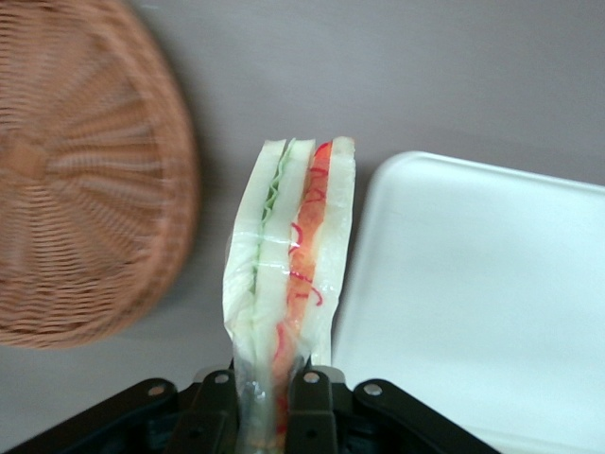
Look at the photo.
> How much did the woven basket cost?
I can't tell its price from the photo.
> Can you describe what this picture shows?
A black gripper holds a wrapped sandwich over a grey surface, with a round brown wicker basket on the left and a white tray on the right.
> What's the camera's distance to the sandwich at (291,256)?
Roughly 130 millimeters.
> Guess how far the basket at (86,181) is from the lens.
The depth is 287 millimeters.
